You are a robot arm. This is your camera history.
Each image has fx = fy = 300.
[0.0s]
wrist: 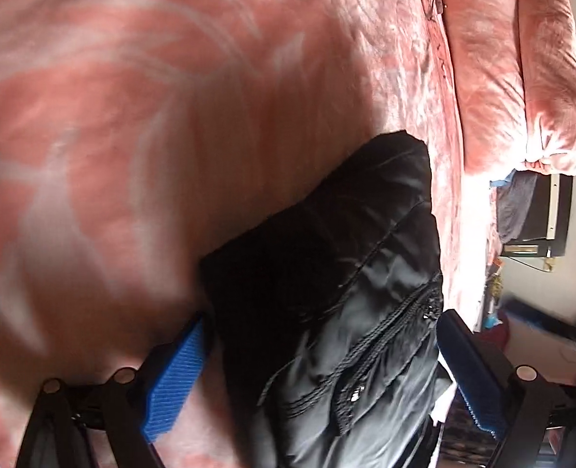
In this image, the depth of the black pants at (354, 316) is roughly 11.9 centimeters.
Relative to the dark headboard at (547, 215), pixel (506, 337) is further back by 49.6 centimeters.
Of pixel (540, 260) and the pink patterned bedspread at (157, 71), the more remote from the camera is pixel (540, 260).
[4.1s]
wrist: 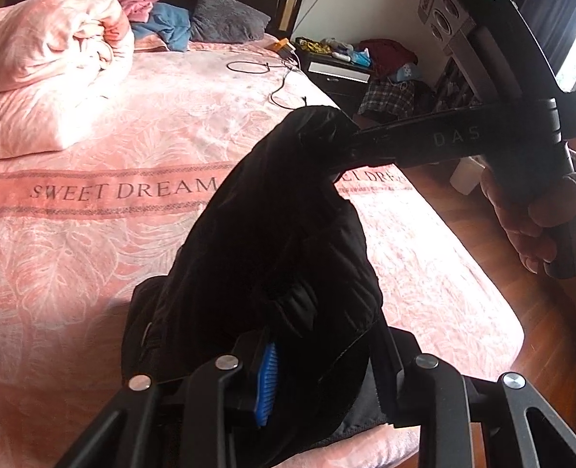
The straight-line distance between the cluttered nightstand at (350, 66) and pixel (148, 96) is 140.7 centimeters.
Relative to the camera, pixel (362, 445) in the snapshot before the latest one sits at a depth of 14.9 centimeters.
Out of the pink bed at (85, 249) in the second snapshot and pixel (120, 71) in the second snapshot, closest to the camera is the pink bed at (85, 249) in the second snapshot.
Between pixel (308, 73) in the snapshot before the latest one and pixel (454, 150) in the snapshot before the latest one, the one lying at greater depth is pixel (454, 150) in the snapshot before the latest one.
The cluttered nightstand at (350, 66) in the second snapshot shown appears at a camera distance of 167.8 centimeters.
